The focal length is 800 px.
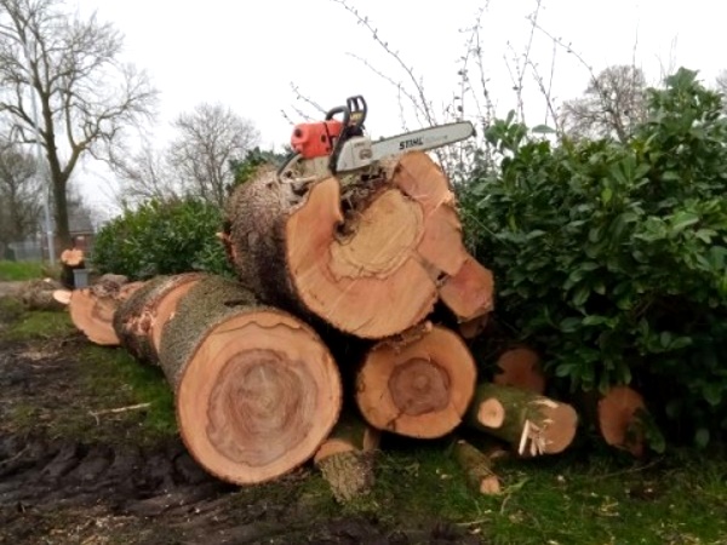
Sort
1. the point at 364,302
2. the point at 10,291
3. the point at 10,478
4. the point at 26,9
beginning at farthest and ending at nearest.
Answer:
the point at 26,9 > the point at 10,291 > the point at 10,478 > the point at 364,302

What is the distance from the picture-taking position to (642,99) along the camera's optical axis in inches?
193

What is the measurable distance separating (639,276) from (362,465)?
1.48 m

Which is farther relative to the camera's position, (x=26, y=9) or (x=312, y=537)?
(x=26, y=9)

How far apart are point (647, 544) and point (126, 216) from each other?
37.3 feet

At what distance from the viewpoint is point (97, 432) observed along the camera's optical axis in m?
5.08

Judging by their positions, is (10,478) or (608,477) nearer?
(608,477)

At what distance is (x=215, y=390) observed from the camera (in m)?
3.73

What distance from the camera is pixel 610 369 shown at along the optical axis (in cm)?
354

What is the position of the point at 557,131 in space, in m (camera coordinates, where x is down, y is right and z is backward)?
(-0.76, 1.05, -4.32)

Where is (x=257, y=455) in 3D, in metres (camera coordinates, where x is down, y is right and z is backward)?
(0.86, -0.50, -3.78)

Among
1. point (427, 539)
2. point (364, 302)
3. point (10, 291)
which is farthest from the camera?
point (10, 291)

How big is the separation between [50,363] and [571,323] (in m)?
6.03

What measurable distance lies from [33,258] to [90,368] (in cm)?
4027

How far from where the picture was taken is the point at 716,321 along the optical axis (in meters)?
3.44

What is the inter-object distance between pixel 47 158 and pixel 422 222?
30316 mm

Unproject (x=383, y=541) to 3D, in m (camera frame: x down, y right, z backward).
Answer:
(1.03, 0.08, -3.07)

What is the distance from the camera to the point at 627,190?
133 inches

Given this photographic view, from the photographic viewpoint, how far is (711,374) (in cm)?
347

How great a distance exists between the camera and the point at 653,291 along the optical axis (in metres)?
3.36

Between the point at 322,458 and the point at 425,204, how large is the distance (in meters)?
1.30

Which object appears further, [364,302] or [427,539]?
[364,302]

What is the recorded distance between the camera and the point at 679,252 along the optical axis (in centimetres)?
309
